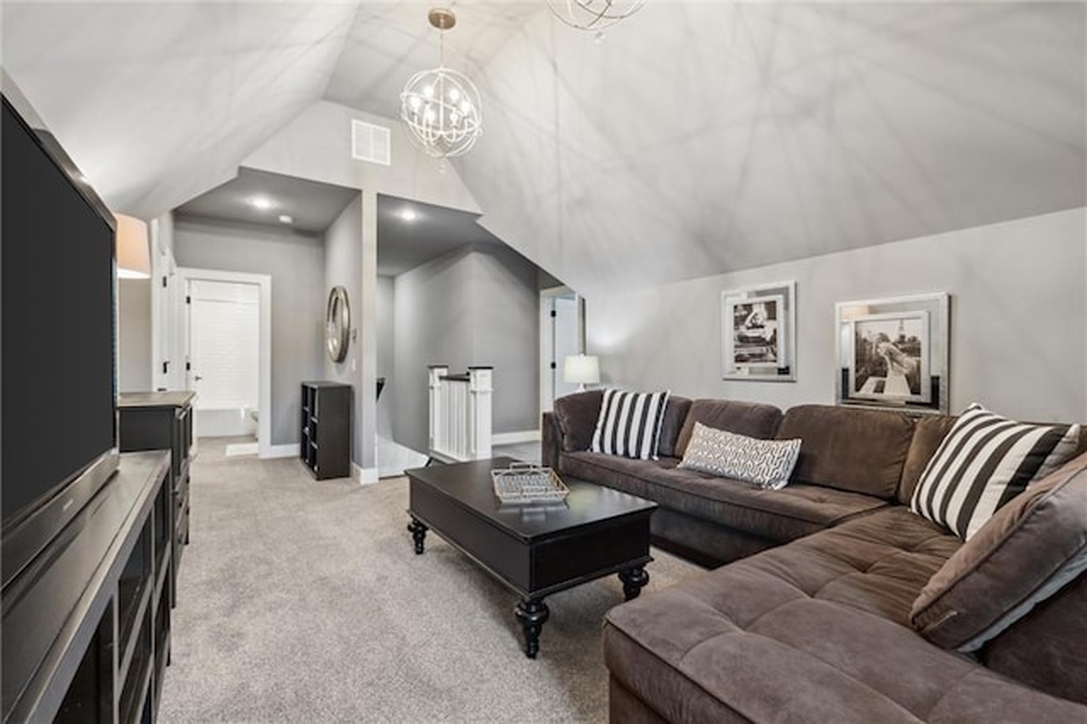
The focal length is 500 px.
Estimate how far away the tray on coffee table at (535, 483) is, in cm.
230.7
